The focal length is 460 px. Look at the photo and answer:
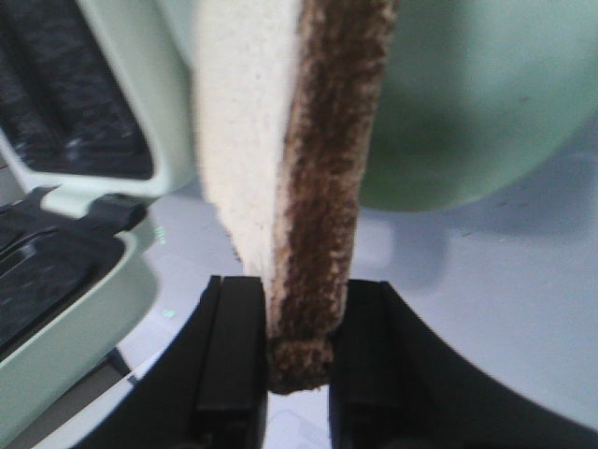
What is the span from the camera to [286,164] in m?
0.078

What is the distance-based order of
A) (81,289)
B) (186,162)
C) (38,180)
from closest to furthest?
(81,289), (186,162), (38,180)

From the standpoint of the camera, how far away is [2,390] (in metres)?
0.168

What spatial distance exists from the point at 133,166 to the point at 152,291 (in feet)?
0.237

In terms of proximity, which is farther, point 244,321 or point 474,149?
point 474,149

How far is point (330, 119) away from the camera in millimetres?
75

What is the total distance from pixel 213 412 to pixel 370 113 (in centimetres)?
5.4

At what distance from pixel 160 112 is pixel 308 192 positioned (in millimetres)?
146

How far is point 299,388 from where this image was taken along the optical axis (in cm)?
9.4

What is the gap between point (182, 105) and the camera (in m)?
0.213

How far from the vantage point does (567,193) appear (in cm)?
15.3

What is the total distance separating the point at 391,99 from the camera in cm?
17.3

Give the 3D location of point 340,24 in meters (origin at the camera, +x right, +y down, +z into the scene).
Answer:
(0.006, -0.027, 0.070)

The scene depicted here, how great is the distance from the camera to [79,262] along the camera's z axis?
0.704 ft

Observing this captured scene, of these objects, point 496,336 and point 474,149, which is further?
point 496,336

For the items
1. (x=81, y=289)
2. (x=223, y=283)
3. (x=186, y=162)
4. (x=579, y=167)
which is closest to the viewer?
(x=223, y=283)

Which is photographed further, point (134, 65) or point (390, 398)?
point (134, 65)

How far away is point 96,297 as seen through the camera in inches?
7.50

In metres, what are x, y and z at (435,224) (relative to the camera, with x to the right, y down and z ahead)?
(0.059, 0.009, 0.198)

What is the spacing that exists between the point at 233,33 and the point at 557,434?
0.381 ft

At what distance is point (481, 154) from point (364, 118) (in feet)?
0.312

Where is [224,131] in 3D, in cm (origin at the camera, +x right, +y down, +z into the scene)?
(-2.4, -2.3, 14.8)

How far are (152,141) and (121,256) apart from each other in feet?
0.176
